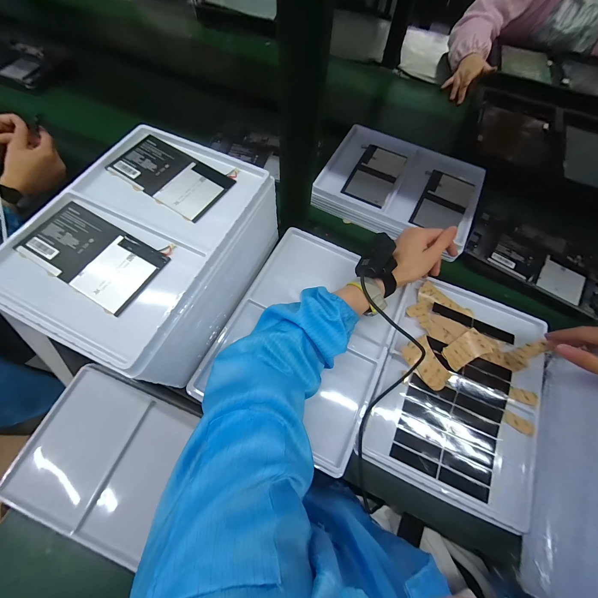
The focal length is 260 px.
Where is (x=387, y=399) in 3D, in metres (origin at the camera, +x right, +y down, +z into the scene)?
(0.138, 0.157, 0.406)

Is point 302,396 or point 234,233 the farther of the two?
point 234,233

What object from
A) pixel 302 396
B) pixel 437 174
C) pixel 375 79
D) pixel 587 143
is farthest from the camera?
pixel 375 79

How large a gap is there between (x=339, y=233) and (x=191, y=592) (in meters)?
0.504

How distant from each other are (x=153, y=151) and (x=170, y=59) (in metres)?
1.499

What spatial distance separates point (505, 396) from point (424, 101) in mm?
894

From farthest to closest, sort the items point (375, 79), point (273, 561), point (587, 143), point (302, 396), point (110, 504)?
point (375, 79), point (587, 143), point (110, 504), point (302, 396), point (273, 561)

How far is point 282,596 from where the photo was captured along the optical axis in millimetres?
132

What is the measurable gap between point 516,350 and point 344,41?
214.7cm

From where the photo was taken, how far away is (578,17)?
0.898m

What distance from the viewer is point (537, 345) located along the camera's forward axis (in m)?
0.434

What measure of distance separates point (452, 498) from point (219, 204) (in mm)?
525

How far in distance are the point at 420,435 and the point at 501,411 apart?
5.16 inches

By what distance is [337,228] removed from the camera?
1.772ft

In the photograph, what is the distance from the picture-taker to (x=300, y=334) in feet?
1.078

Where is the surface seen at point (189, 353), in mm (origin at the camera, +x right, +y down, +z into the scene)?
(-161, 80, 381)

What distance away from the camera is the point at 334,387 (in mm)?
386

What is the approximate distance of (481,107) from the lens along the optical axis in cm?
75.4

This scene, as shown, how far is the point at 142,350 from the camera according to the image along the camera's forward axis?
277mm

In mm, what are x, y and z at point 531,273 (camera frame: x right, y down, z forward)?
(442, -48, 491)

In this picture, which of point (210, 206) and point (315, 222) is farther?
point (315, 222)

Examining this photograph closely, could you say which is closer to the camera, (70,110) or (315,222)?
(315,222)

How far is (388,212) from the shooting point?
52.7cm
